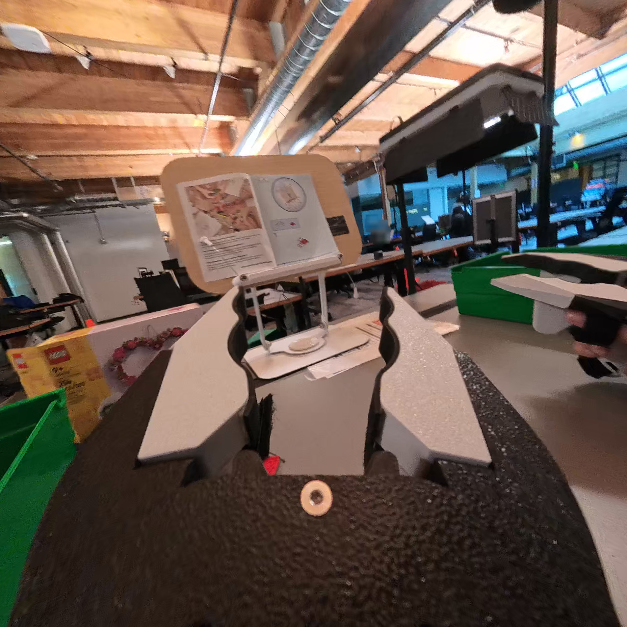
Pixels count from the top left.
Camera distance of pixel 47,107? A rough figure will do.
I'd estimate 122 in.
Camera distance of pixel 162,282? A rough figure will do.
I'd estimate 97 in.
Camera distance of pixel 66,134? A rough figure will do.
I'd estimate 160 in.
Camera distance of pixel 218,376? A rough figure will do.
I'd estimate 3 in.
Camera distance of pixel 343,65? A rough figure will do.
I'd estimate 109 in.
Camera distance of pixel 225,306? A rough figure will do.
I'd estimate 4 in.
